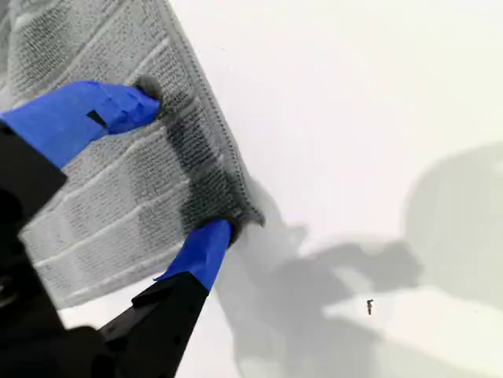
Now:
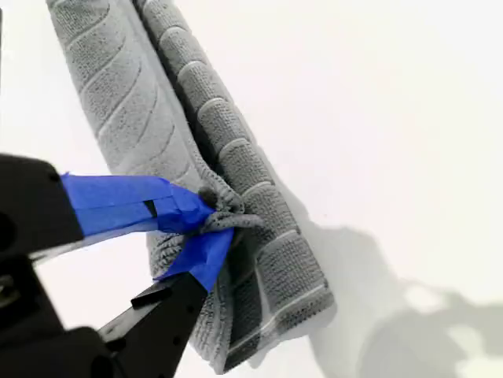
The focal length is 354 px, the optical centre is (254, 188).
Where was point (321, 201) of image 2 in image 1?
[219, 54]
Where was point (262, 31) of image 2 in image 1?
out of view
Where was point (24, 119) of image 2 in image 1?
out of view
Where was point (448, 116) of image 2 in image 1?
out of view
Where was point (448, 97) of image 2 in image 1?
out of view
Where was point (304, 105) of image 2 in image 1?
out of view
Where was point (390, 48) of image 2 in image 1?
out of view
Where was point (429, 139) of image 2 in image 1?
out of view
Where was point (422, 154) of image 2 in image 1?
out of view
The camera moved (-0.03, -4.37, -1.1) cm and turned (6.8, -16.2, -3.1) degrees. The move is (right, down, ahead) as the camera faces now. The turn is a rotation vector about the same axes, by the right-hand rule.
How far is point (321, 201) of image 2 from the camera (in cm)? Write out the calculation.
Same point in image 1: (219, 54)
Lens distortion: small
Without the rotation = (219, 54) rotated by (-6.8, 16.2, 3.1) degrees = (326, 100)
Disparity in y = 100 − 201 = -101 px
Pixels from centre = 100 − 188 = -88 px
Depth = (focal length × move down − pixels from centre × move ahead) / disparity = (354 × (-4.37) − (-88) × (-1.1)) / (-101) = (-1546.98 − 96.8) / (-101) = -1643.78 / (-101) = 16.3 cm
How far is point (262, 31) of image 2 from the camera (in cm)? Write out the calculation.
Same point in image 1: out of view, so can't triangulate
Estimated depth ≈ 17.8 cm
